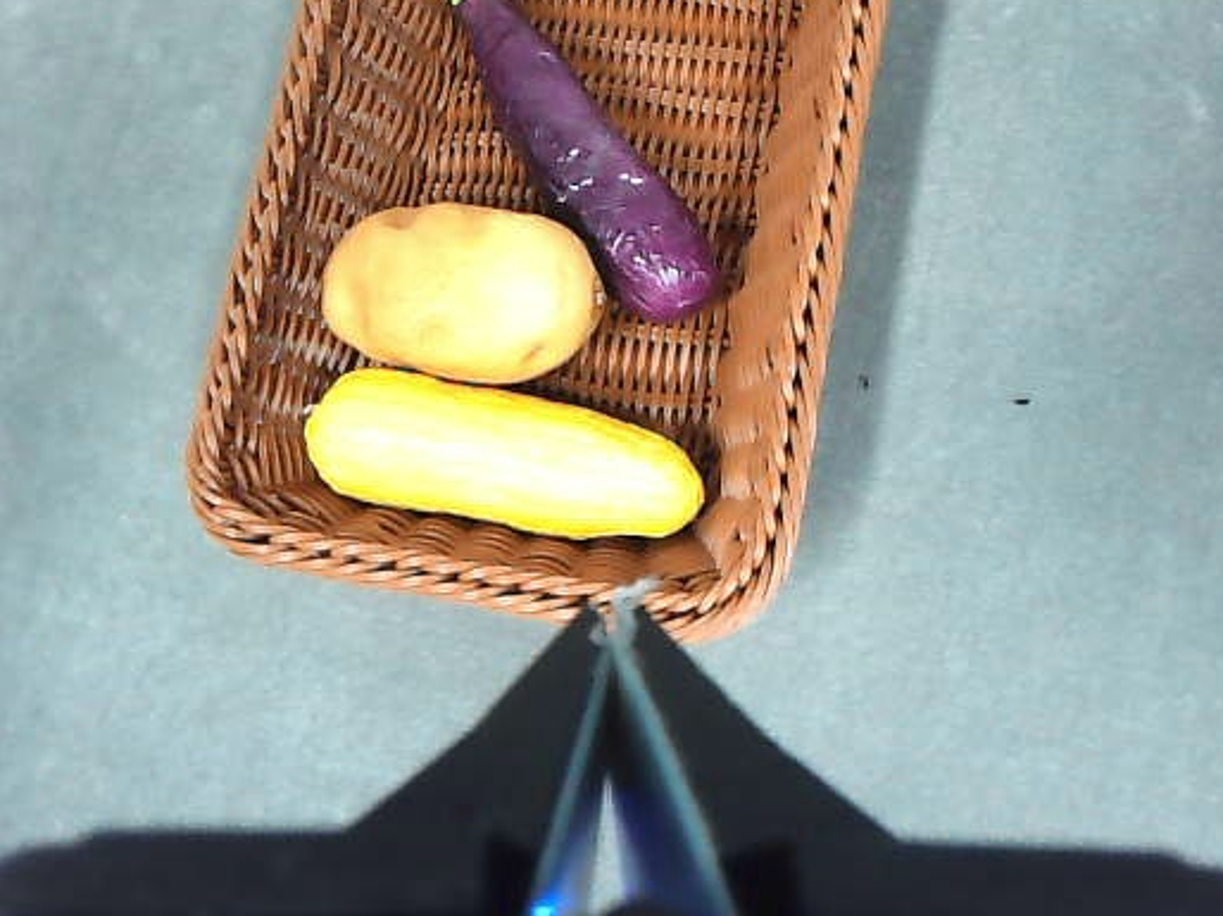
- How long is the potato at (472, 293), measured along its longest visible side?
A: 9.1cm
B: 13.1cm
C: 6.4cm
D: 4.5cm
- A
- I'm curious how wide the potato at (472, 293) is.
A: 3.7cm
B: 8.1cm
C: 5.4cm
- C
